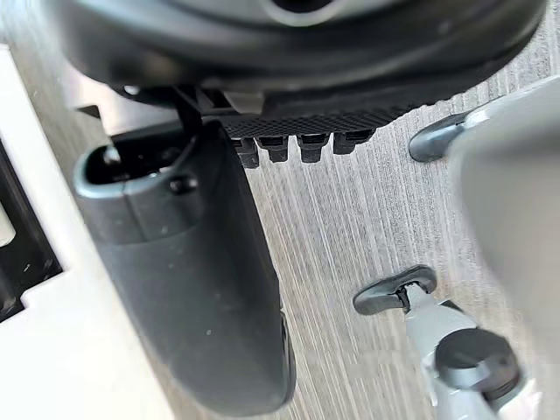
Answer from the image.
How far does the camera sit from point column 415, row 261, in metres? 0.621m
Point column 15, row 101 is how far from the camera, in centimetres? 78.1cm
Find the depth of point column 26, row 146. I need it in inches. 31.2in
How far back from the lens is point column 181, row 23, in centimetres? 4.2cm
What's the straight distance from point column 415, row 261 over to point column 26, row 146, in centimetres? 114.7cm
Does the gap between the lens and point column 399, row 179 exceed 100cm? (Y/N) N
